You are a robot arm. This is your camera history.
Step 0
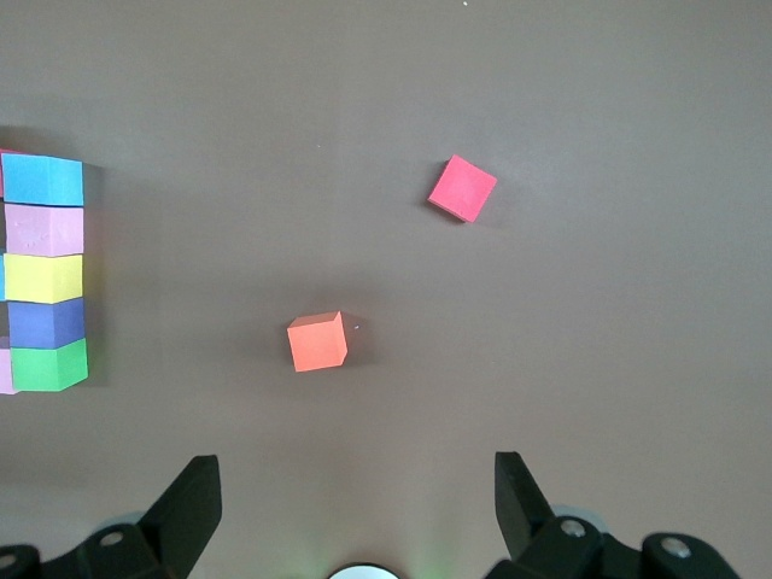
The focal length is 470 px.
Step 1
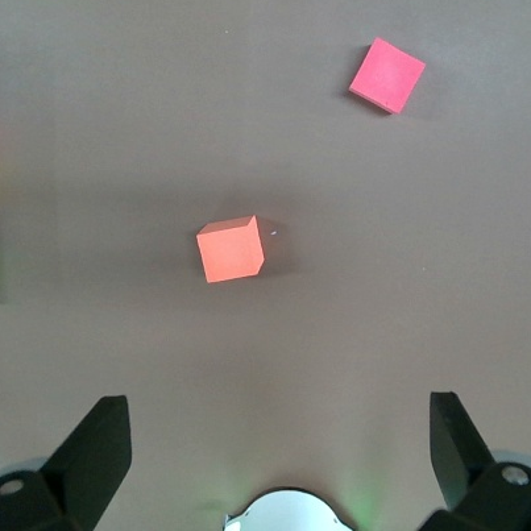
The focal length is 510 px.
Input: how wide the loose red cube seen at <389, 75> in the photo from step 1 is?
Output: 64 millimeters.
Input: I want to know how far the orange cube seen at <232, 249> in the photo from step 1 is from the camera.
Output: 590 millimeters.
